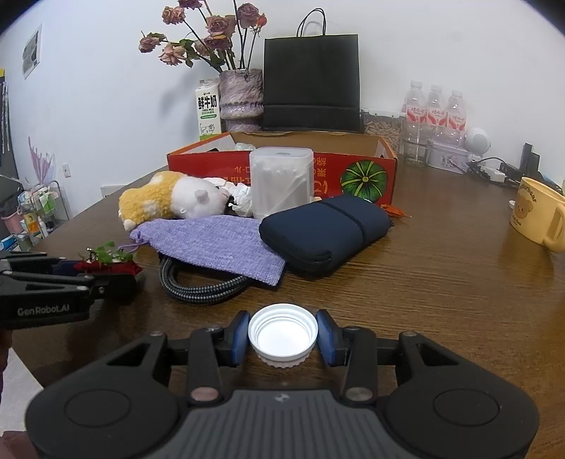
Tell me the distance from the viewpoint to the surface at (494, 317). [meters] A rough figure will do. 0.16 m or so.
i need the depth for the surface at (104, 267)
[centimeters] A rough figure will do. The surface at (104, 267) sits about 17 cm away.
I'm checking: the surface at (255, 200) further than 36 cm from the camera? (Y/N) N
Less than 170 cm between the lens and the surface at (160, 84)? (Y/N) Y
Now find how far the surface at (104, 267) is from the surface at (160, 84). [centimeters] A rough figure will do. About 94 cm apart.
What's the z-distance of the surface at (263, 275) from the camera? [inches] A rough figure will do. Roughly 8 in.
